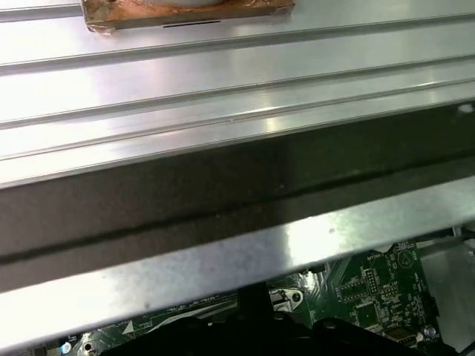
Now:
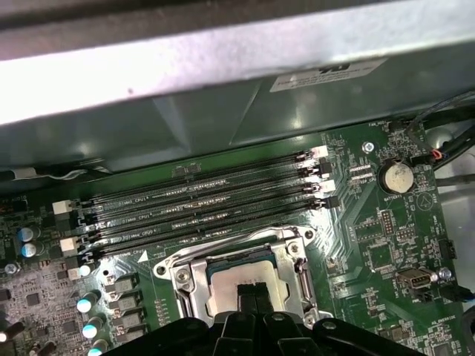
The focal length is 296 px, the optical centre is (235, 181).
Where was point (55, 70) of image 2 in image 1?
[75, 292]
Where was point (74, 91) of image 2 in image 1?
[93, 310]
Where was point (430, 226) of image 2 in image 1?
[412, 283]
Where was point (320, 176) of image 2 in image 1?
hidden
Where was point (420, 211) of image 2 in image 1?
[402, 269]
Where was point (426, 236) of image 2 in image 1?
[409, 293]
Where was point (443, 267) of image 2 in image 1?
[427, 324]
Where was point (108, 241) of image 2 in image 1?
hidden
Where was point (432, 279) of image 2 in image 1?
[418, 340]
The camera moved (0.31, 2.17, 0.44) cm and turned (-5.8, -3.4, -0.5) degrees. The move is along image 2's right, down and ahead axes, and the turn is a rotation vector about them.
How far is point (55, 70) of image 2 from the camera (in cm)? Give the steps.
Same point in image 1: (75, 292)
Lens distortion: small
Without the rotation = (75, 292) rotated by (5.8, 3.4, 0.5) degrees = (101, 255)
Parallax in y = 255 - 70 = 185 px
Pixels from centre = 255 - 181 = 74 px
Depth = (focal length * move down - pixels from centre * move ahead) / parallax = (296 * 2.17 - 74 * 0.44) / 185 = (642.32 - 32.56) / 185 = 609.76 / 185 = 3.3 cm
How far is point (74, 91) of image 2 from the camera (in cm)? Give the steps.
Same point in image 1: (93, 310)
Lens distortion: small
Without the rotation = (93, 310) rotated by (5.8, 3.4, 0.5) degrees = (118, 272)
Parallax in y = 272 - 91 = 181 px
Pixels from centre = 272 - 181 = 91 px
Depth = (focal length * move down - pixels from centre * move ahead) / parallax = (296 * 2.17 - 91 * 0.44) / 181 = (642.32 - 40.04) / 181 = 602.28 / 181 = 3.3 cm
